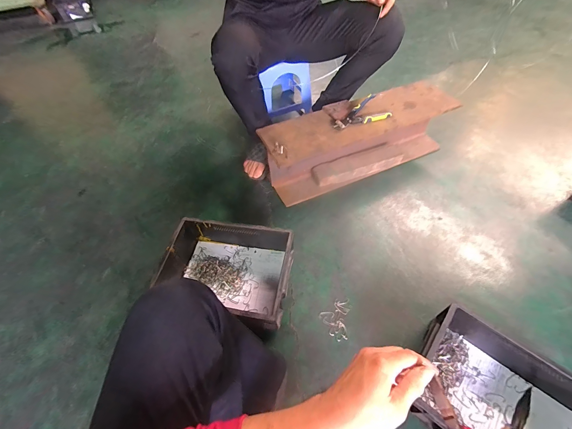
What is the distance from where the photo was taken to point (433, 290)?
0.77m

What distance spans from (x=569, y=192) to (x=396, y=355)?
109.7 centimetres

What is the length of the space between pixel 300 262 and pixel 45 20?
249.7 cm

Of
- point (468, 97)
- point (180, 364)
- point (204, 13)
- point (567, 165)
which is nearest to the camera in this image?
point (180, 364)

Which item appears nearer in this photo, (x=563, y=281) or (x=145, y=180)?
(x=563, y=281)

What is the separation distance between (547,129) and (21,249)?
6.796 ft

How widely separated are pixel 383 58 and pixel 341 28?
6.50 inches

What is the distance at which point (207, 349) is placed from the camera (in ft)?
1.13

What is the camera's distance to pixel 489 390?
622 millimetres

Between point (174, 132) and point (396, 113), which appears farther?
point (174, 132)

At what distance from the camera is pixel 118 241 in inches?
35.86

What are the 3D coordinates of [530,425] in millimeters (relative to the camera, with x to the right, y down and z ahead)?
(523, 453, 573)

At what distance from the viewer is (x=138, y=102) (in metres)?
1.41

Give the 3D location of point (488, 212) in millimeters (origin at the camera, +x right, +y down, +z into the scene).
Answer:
(698, -5, 921)

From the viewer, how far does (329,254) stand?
834mm

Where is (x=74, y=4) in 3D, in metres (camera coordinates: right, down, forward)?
(-1.541, -1.533, 1.947)

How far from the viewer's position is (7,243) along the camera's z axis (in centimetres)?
90.9

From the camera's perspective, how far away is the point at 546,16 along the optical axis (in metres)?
1.57

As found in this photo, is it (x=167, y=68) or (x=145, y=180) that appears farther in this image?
(x=167, y=68)

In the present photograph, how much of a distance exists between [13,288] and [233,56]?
953mm

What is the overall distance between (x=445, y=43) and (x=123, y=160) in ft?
5.84

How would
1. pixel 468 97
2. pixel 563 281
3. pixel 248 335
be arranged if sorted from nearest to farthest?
1. pixel 248 335
2. pixel 563 281
3. pixel 468 97

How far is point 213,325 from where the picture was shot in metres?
0.36
